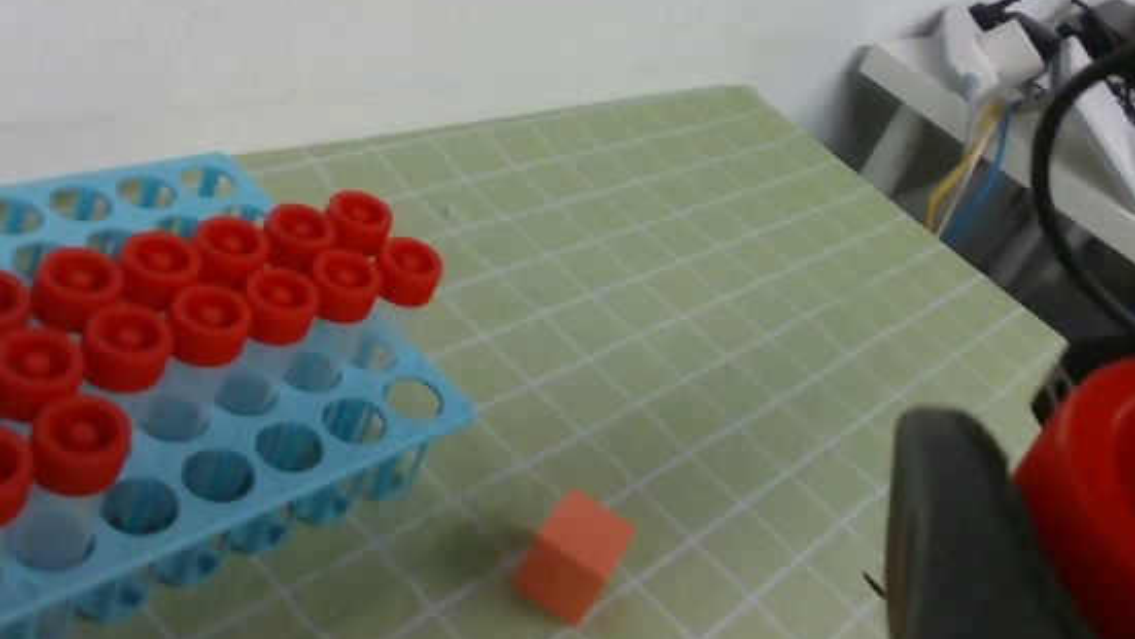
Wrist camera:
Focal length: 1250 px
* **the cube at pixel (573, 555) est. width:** 3.5 cm.
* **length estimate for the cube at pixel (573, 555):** 4.9 cm.
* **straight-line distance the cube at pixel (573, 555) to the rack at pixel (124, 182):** 26.6 cm.
